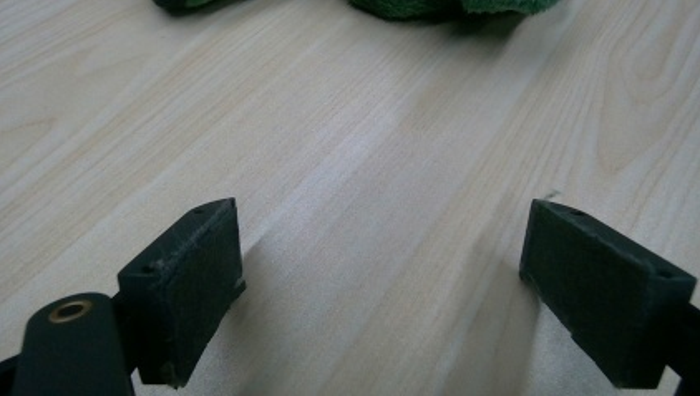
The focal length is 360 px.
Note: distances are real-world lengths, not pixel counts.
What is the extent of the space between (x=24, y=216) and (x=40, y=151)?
0.025m

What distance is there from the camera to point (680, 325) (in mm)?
56

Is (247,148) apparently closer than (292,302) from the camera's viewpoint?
No

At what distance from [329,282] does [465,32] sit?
0.392 feet

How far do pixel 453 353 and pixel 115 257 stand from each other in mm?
100

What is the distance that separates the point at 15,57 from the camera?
0.144 meters

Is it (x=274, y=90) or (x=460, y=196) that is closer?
(x=460, y=196)

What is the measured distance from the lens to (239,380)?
0.091 metres

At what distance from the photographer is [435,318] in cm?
9.8

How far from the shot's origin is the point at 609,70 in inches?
5.58

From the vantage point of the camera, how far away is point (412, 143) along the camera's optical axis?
0.125m

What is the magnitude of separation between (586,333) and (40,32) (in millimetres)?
218

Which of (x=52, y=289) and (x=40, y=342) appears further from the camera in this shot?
(x=52, y=289)

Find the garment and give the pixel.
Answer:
(438, 5)

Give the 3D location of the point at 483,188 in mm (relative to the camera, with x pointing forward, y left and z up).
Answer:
(117, -43, 3)

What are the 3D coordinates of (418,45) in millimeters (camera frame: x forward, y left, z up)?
(148, -28, 63)

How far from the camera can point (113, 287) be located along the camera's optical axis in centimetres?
10.1

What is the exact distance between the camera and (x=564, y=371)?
3.61 inches
